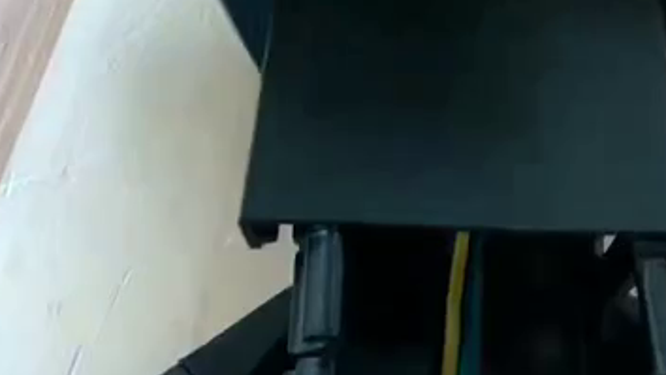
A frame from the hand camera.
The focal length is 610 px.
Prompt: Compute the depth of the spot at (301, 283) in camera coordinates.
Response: Roughly 6.9 centimetres from the viewpoint.

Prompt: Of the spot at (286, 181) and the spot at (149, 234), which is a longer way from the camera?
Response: Farther: the spot at (149, 234)

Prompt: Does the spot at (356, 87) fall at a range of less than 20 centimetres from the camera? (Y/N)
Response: Y

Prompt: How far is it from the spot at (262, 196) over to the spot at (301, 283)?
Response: Estimated: 1.1 centimetres.

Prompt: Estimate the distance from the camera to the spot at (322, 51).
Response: I'd estimate 7.9 centimetres.

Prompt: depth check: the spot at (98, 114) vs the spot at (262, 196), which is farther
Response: Farther: the spot at (98, 114)

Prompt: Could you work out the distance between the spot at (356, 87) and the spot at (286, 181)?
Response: They're about 1.5 centimetres apart.

